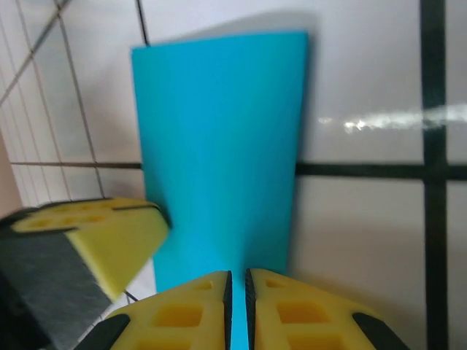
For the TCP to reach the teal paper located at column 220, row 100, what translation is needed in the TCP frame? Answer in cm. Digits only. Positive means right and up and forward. (-0.7, 5.3, 2.9)
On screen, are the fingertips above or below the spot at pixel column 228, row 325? above
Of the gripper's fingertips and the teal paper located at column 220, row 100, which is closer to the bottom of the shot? the gripper's fingertips
